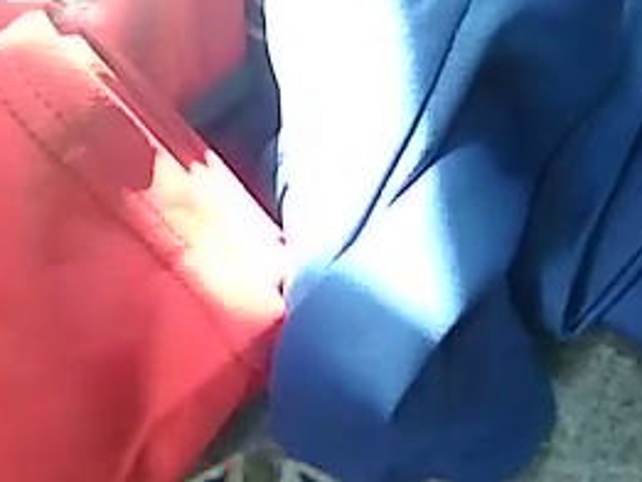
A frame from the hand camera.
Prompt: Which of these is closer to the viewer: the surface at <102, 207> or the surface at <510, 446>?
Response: The surface at <102, 207> is the nearer one.

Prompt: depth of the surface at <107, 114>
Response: 22.0 cm, roughly.

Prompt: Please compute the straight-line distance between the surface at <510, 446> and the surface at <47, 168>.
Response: roughly 12.6 cm

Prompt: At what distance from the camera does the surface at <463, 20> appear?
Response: The depth is 21.4 cm.

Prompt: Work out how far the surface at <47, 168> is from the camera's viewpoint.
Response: Maybe 22.2 cm.

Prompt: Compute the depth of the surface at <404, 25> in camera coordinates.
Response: The camera is 21.3 cm from the surface at <404, 25>.

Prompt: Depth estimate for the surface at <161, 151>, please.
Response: About 23.0 cm from the camera.

